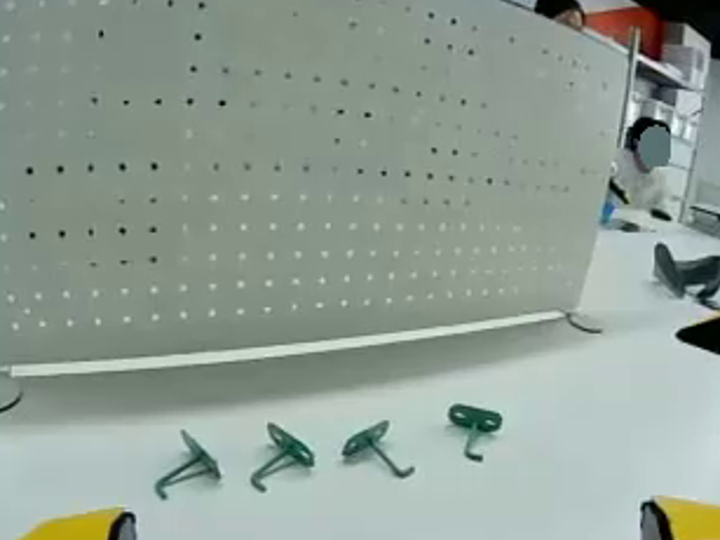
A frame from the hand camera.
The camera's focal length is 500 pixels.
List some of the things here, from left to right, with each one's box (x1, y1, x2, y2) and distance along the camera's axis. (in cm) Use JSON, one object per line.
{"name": "green hook", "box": [155, 430, 223, 500], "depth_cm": 30.4}
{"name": "green hook", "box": [251, 423, 314, 493], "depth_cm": 32.1}
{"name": "green hook", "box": [448, 404, 502, 463], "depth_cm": 38.7}

